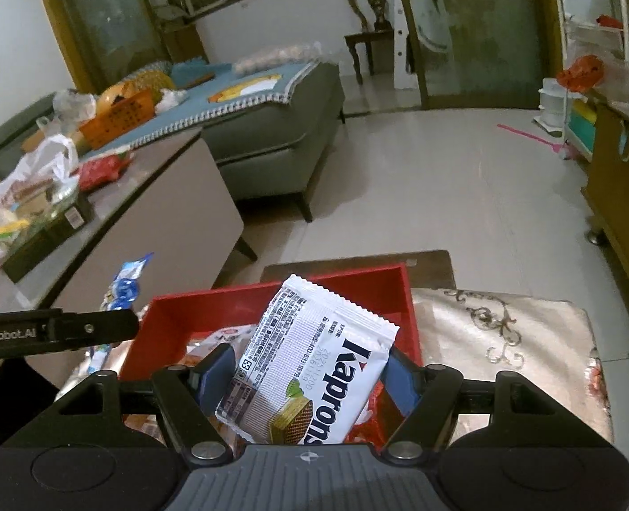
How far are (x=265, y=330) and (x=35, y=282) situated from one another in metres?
0.481

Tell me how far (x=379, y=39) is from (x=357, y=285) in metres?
2.460

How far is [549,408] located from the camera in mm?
62

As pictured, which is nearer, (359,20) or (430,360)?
(430,360)

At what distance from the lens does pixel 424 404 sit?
0.072 metres

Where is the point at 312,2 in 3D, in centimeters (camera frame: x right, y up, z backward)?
(-0.2, 218.3, -224.7)

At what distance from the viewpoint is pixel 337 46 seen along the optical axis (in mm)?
2465

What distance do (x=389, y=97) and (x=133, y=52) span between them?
1.722 meters

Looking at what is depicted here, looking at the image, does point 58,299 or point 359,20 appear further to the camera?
point 359,20

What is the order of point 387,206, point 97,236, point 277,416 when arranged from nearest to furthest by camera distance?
point 277,416
point 97,236
point 387,206

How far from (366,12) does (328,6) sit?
1.065 feet

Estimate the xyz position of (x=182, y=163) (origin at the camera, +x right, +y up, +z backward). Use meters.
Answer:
(-0.270, 0.192, -0.629)

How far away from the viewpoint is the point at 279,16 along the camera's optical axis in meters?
2.398

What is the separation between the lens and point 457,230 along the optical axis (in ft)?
2.690

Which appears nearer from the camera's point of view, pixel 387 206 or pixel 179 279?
pixel 179 279

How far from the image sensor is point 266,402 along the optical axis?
0.112 meters

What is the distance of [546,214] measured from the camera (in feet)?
2.524

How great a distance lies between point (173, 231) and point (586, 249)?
96.7cm

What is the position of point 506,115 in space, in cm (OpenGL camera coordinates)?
(92.3, 68.7, -131.1)

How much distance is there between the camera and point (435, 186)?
0.997 meters

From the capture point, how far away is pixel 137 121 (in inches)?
38.37

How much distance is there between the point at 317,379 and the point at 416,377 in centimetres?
3.6

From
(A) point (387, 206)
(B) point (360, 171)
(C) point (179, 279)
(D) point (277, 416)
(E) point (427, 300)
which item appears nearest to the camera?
(D) point (277, 416)
